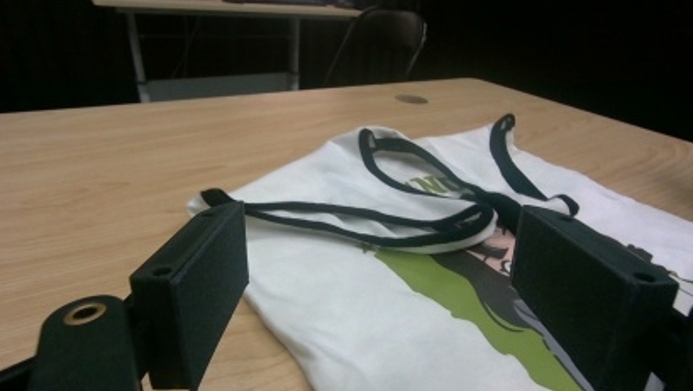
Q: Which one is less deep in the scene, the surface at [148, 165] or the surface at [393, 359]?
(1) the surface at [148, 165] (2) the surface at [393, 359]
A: 2
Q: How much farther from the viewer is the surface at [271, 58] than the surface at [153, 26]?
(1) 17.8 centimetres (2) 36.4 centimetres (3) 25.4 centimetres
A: 2
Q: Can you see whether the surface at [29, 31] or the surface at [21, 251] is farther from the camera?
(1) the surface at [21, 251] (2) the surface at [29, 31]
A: 2
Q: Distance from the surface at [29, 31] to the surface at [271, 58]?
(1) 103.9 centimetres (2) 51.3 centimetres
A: 1
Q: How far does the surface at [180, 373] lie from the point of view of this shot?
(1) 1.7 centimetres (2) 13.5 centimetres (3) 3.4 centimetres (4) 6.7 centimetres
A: 4
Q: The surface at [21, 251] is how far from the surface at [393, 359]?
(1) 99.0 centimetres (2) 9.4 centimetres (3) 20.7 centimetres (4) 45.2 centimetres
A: 3
